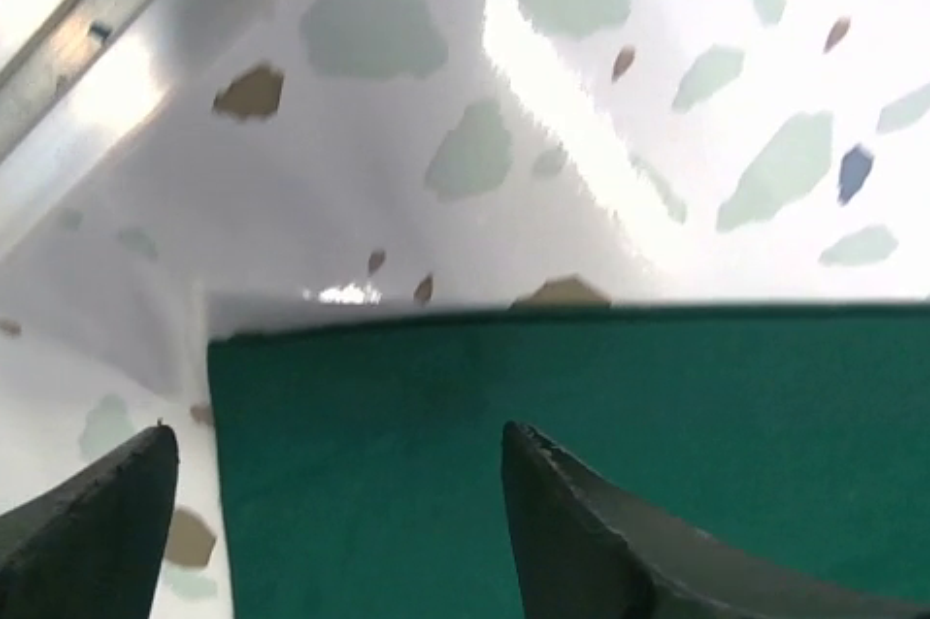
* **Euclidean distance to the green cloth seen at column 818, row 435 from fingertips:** 11 cm
